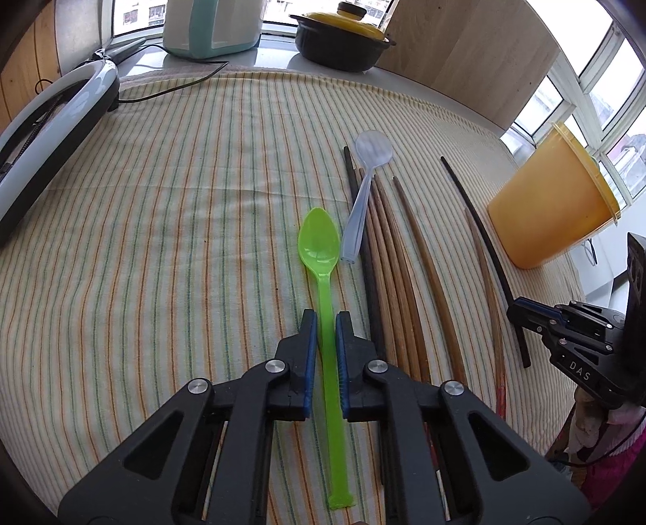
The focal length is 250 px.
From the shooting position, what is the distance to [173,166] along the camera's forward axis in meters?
0.142

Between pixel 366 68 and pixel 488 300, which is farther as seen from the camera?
pixel 366 68

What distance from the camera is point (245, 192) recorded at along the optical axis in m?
0.149

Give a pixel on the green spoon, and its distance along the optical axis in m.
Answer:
(323, 275), 0.134 m

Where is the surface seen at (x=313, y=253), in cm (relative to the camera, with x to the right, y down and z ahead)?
(-0.6, -0.1, 13.8)

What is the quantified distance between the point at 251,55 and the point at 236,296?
371mm

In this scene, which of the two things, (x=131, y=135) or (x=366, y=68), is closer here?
(x=131, y=135)

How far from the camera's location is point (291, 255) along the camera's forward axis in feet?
0.458

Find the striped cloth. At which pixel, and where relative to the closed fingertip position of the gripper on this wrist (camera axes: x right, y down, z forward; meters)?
(162, 242), offset (-0.089, -0.042, -0.013)

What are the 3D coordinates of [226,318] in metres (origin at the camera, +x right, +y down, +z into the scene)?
(-0.047, 0.030, 0.112)

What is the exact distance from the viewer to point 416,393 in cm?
6.8

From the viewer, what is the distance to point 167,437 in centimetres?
4.6

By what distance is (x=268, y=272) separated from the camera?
130 millimetres

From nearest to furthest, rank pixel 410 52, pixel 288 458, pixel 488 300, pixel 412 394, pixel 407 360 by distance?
pixel 412 394 → pixel 288 458 → pixel 407 360 → pixel 488 300 → pixel 410 52

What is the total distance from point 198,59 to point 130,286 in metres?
0.336

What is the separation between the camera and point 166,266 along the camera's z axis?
0.113 meters

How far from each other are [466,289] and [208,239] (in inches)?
7.22

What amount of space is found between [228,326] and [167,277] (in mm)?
42

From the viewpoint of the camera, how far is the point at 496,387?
13.6cm
